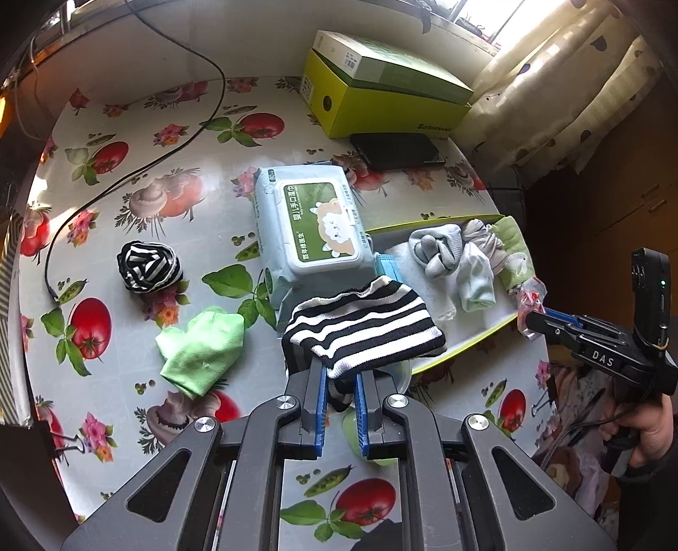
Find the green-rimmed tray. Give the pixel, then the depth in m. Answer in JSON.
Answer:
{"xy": [463, 324], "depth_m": 0.303}

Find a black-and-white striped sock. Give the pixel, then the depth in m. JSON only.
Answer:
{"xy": [365, 326], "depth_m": 0.112}

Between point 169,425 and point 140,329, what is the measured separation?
99 mm

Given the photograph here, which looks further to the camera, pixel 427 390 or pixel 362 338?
pixel 427 390

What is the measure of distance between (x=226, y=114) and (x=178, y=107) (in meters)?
0.10

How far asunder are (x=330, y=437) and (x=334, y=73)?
17.42 inches

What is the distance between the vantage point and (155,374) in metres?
0.19

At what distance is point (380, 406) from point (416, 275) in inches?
8.61

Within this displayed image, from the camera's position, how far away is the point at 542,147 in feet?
1.99

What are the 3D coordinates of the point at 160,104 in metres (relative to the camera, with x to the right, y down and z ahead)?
(-0.309, -0.301, 0.301)

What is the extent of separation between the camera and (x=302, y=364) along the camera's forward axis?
111 millimetres

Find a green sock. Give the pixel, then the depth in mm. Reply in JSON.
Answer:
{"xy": [203, 348], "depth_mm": 200}

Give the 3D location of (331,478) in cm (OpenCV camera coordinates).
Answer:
(-0.7, 20.3, 20.5)

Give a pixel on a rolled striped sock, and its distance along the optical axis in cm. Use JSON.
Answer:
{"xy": [148, 267], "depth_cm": 20.2}

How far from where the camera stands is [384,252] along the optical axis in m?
0.29

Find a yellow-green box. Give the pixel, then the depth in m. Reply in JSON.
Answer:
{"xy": [382, 101], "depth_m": 0.314}

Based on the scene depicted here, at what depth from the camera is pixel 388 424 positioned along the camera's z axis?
7.2 cm

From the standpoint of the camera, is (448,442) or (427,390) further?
(427,390)

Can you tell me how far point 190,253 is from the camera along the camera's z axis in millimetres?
244

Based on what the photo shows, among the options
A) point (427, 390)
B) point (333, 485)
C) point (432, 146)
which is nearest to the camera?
point (333, 485)

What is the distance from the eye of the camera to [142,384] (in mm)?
186

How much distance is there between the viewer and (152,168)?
262 mm

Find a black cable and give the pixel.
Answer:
(126, 178)
